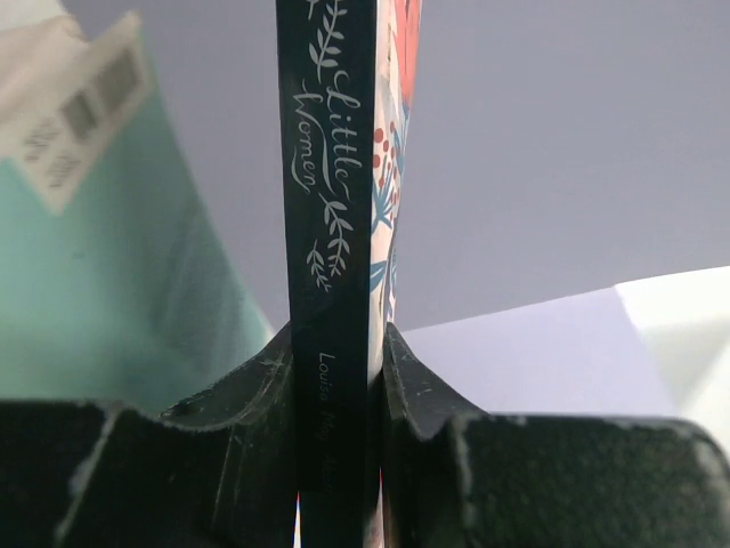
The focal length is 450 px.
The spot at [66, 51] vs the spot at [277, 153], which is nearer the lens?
spot at [66, 51]
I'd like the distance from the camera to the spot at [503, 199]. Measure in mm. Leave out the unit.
590
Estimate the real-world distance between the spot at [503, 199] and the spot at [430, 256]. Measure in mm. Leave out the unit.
138
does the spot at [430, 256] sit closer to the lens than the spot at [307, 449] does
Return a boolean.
False
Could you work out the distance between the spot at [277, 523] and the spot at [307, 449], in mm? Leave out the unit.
22
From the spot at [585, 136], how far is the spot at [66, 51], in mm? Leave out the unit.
530
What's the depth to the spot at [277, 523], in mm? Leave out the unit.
90
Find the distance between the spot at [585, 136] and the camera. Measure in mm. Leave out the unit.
517
